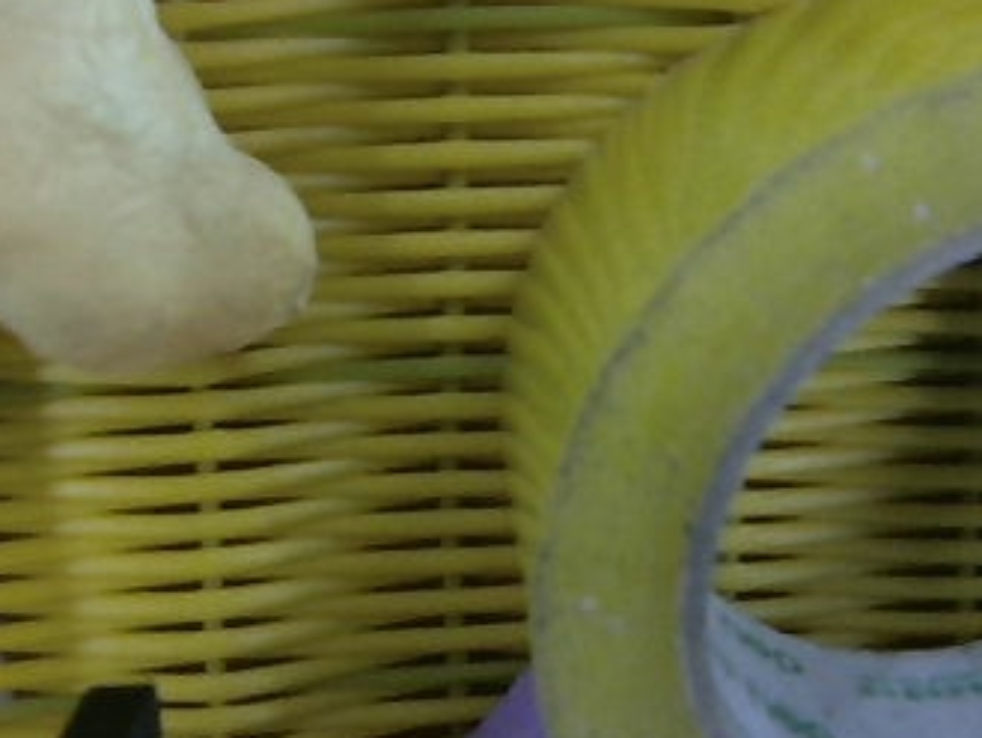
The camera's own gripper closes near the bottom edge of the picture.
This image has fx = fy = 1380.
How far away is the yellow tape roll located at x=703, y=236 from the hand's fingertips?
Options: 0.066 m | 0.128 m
0.066 m
